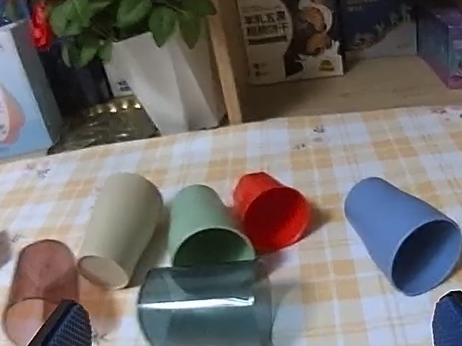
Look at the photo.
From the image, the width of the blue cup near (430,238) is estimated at 63 millimetres.
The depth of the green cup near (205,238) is 410 millimetres.
